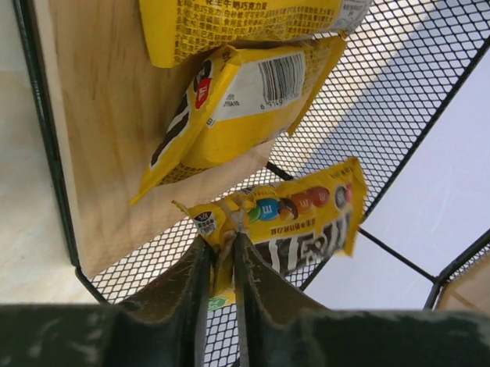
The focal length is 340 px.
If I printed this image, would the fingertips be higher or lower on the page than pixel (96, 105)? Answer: Lower.
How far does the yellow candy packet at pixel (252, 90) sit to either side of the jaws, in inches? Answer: 0.5 inches to the right.
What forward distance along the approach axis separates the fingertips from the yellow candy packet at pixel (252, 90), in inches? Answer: 1.0 inches.
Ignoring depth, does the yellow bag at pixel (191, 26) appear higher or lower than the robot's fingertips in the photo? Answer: Higher.
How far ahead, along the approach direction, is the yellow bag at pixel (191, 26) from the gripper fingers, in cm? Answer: 1.8 centimetres.
